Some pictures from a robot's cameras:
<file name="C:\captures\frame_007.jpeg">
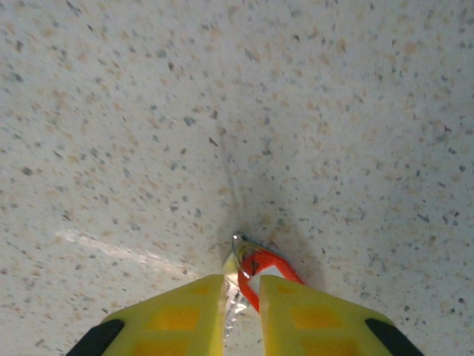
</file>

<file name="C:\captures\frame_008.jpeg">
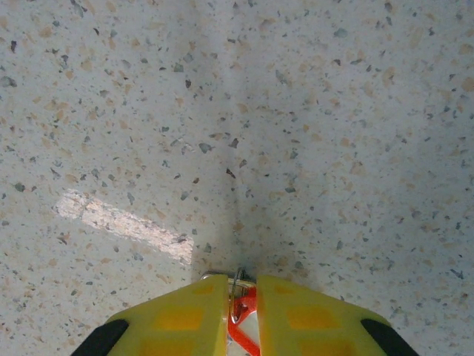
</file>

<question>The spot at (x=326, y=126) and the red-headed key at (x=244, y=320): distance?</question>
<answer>Approx. 8cm.</answer>
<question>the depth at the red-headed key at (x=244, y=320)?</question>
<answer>Approx. 11cm.</answer>
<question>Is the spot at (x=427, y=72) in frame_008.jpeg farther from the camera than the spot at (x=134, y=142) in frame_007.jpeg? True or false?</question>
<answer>False.</answer>
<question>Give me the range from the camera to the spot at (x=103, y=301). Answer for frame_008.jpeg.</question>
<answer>Approx. 11cm.</answer>
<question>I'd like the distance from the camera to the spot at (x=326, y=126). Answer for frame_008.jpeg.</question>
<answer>Approx. 9cm.</answer>
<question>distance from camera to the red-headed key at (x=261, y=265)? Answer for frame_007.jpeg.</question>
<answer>Approx. 11cm.</answer>
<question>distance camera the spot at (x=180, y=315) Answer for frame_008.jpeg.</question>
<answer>Approx. 7cm.</answer>
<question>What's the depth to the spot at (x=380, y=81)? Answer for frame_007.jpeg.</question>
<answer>Approx. 10cm.</answer>
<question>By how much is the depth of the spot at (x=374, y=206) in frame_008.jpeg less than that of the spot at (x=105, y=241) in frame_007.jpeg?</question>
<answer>2cm.</answer>
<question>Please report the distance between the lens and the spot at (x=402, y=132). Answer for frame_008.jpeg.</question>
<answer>Approx. 9cm.</answer>
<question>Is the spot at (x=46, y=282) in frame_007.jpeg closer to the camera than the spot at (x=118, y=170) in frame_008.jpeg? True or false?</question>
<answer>False.</answer>
